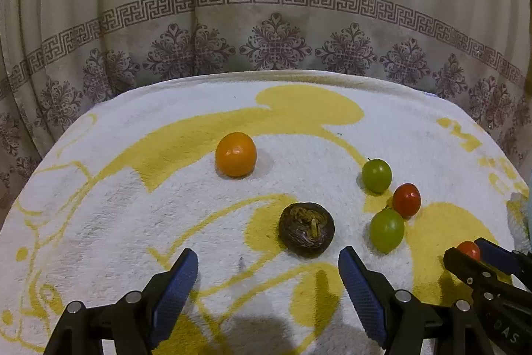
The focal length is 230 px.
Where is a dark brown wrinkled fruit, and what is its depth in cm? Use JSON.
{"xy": [306, 226], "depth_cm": 14.6}
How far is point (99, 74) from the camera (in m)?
0.346
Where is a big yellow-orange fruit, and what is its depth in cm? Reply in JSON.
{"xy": [236, 149], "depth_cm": 18.9}
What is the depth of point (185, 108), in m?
0.277
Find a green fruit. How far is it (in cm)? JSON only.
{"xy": [386, 229], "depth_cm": 14.3}
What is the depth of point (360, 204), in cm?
18.5
